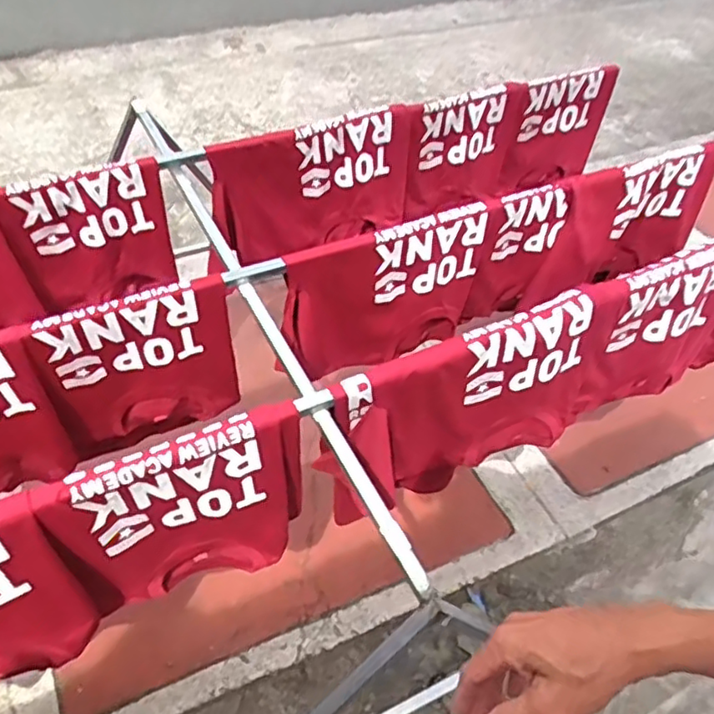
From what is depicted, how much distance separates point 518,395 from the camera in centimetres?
106.8

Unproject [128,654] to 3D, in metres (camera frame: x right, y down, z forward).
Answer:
(-0.460, 0.599, 1.231)

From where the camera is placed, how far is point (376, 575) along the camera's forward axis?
1.420 meters

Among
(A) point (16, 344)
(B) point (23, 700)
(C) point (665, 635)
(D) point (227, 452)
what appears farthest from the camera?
(B) point (23, 700)

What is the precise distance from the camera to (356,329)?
124.5 cm

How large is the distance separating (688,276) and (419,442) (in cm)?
57.4

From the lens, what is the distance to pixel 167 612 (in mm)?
1286

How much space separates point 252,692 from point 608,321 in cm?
100.9

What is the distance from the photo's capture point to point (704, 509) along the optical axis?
5.562ft

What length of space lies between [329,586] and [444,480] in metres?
0.404

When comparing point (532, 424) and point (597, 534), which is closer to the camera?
point (532, 424)

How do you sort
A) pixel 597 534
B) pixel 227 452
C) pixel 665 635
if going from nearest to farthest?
pixel 665 635 → pixel 227 452 → pixel 597 534

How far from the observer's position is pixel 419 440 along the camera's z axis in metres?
1.051

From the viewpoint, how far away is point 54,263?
1257 mm

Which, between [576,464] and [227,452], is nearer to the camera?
[227,452]

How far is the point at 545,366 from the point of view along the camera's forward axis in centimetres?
104.4

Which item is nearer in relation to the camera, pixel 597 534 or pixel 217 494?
pixel 217 494

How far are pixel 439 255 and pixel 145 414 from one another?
2.108 ft

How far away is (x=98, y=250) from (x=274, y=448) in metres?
0.689

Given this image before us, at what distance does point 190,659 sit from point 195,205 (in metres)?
0.912

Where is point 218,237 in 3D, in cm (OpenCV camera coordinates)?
(-24.9, -21.5, 109.6)

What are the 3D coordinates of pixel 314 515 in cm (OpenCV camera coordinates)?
(-10.6, 39.0, 151.0)

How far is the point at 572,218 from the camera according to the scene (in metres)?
1.322
